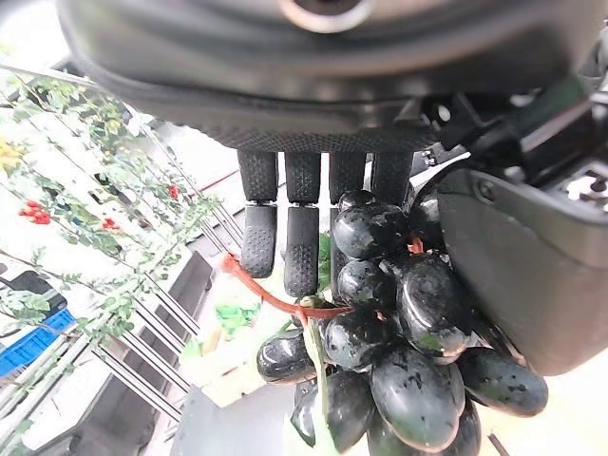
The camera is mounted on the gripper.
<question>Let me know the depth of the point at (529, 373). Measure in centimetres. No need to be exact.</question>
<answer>9</answer>
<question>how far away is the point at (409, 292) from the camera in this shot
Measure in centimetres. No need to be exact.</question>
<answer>8</answer>
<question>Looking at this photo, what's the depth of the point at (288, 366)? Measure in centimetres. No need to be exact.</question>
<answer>11</answer>
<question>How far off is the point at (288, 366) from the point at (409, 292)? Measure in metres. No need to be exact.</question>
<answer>0.06</answer>
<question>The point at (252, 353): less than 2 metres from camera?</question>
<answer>Yes</answer>
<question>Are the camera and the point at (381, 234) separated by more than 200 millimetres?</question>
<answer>No</answer>
